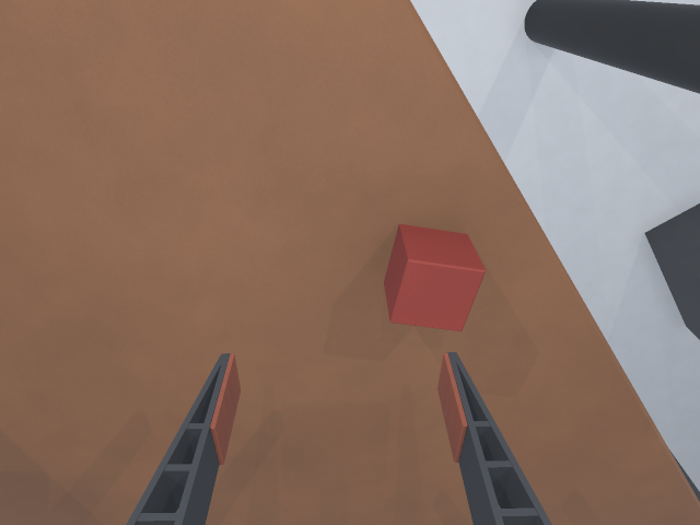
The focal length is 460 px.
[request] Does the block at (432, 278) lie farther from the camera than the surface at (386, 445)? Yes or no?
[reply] No
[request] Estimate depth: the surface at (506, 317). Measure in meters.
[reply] 0.215
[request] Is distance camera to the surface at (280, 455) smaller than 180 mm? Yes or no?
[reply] No
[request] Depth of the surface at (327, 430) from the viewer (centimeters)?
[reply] 25.3
